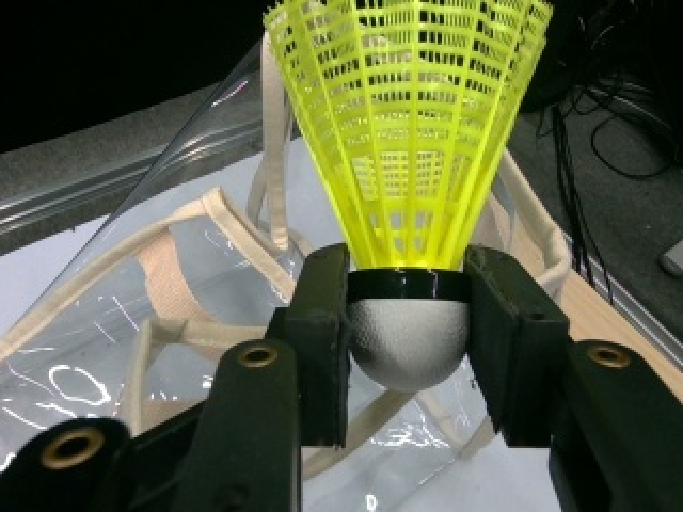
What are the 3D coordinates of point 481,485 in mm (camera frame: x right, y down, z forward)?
(89, 147, 290)

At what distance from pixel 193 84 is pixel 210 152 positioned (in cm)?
109.0

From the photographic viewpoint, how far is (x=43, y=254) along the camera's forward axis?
1.165 ft

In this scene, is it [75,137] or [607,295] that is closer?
[607,295]

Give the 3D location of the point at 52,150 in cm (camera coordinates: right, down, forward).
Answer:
(-75.1, -27.6, 124.7)

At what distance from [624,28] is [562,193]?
25.71 inches

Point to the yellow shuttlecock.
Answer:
(408,161)

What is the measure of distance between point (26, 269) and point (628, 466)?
1.298 feet

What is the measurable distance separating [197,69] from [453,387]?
1.137 metres

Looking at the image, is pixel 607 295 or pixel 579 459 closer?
pixel 579 459

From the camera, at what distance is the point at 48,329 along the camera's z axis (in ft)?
0.898

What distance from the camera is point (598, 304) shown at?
15.48 inches

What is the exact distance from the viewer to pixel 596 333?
377 millimetres

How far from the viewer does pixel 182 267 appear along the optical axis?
10.71 inches

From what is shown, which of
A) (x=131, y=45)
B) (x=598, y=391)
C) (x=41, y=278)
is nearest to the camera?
(x=598, y=391)

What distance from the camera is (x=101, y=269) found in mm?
257

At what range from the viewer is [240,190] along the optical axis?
294 millimetres

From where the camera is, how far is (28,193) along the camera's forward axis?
46.63 inches
